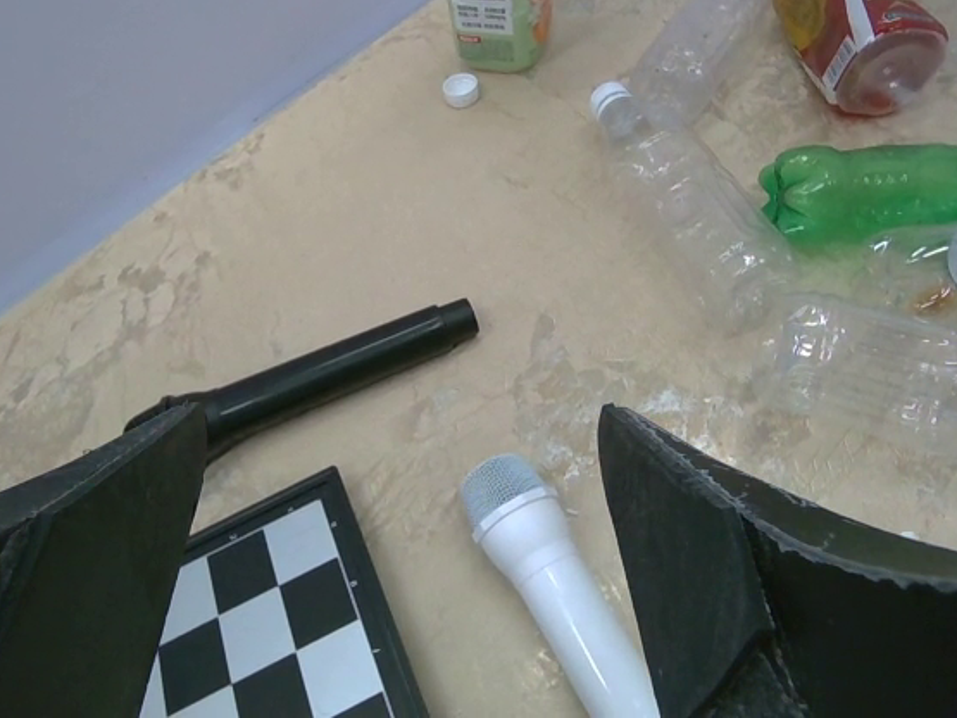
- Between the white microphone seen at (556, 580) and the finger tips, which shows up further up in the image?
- The finger tips are further up in the image.
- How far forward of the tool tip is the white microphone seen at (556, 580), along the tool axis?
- Roughly 0.034 metres ahead of the tips.
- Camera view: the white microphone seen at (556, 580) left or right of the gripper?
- For the white microphone seen at (556, 580), it's right.
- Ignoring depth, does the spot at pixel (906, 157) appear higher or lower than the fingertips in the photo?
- In the photo, the spot at pixel (906, 157) appears higher than the fingertips.
